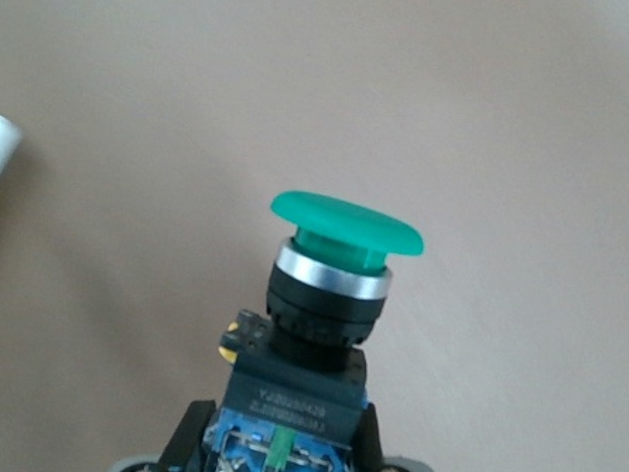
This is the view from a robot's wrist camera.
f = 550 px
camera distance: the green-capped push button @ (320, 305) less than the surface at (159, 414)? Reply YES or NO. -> YES
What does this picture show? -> It shows a green mushroom-head push button switch with a black and blue body in front of a plain beige-grey surface.
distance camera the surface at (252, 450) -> 13.0 cm
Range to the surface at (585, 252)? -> 33.3 cm
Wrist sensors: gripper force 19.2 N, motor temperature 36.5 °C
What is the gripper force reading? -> 19.2 N
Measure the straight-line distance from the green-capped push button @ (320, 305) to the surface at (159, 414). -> 24.2 cm
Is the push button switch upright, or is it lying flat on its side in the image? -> Roughly upright, tilted slightly
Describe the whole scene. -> A push button switch with a green mushroom-shaped cap, a silver ring and a black body stands out against a plain beige-grey surface. Below it are a black housing with printed lettering and a see-through blue part, with dark gripper-like pieces on either side. A small part of a white object shows at the left edge.
